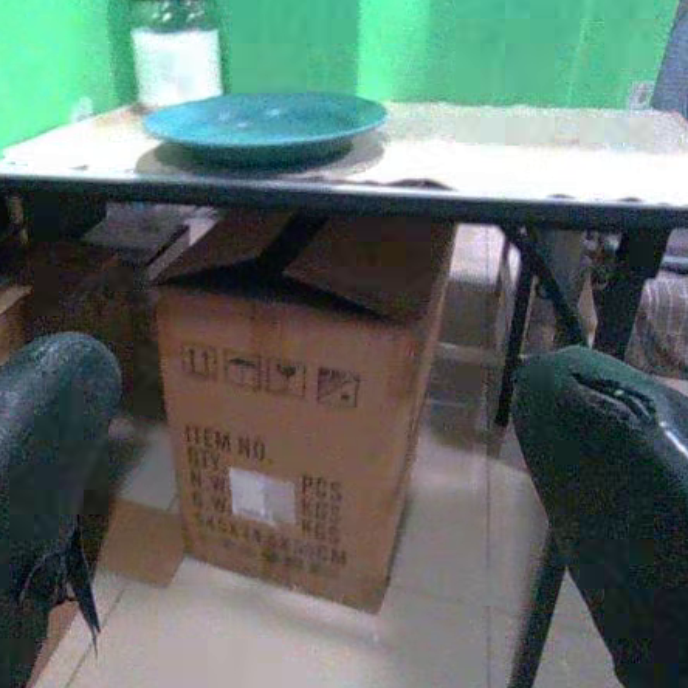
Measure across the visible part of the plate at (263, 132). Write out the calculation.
Real size ≈ 19.6 cm
Opposite edges: (147, 132), (369, 132)
Size in pixels = 369 − 147 = 222 px
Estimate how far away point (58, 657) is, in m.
0.861
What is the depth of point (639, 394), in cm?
7.7
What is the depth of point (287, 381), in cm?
76.6
